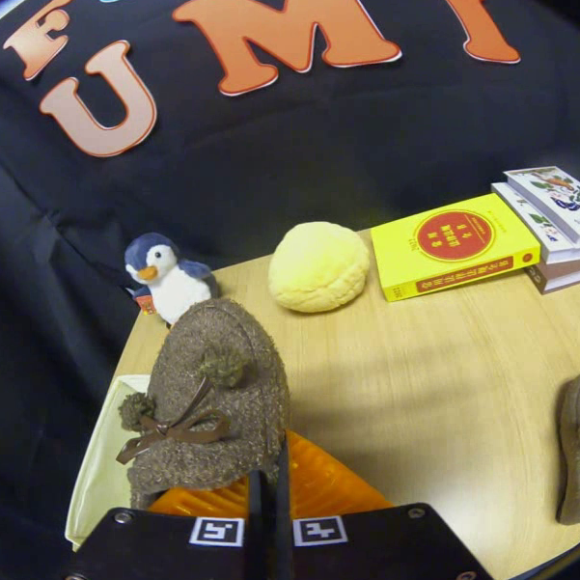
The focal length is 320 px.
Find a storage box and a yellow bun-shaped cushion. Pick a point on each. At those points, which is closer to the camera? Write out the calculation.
Storage box: pixel (96, 470), depth ~ 27.6 cm
Yellow bun-shaped cushion: pixel (317, 265), depth ~ 46.7 cm
Depths: 27.6 < 46.7
Answer: storage box
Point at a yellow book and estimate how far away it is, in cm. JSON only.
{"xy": [453, 245], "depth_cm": 44.6}
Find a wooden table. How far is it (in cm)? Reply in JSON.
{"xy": [446, 379], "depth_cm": 36.2}
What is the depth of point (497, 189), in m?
0.484
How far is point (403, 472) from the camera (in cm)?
30.6
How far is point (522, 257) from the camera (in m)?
0.369
